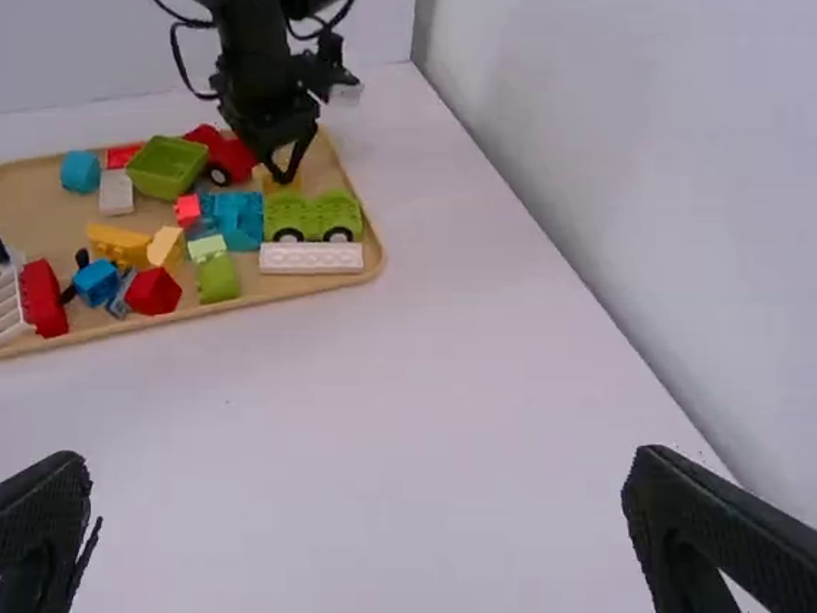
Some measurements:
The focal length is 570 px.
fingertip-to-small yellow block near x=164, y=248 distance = 44.5cm
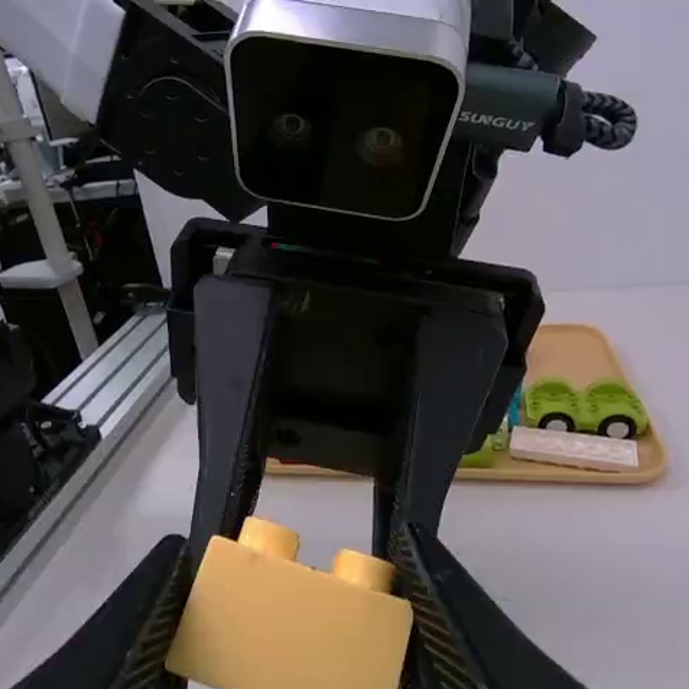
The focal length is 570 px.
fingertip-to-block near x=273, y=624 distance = 1.7cm
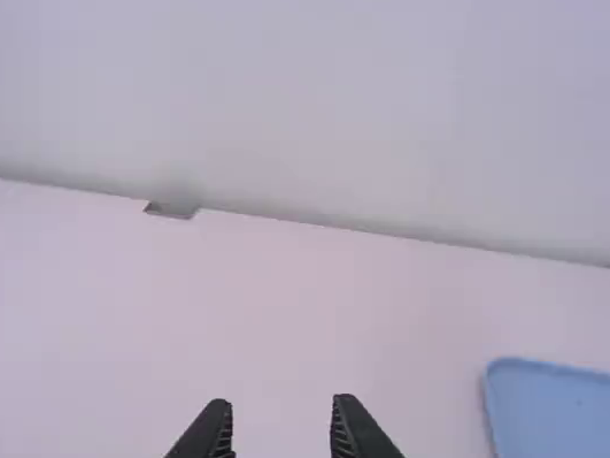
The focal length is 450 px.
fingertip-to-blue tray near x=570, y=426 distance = 37.7cm
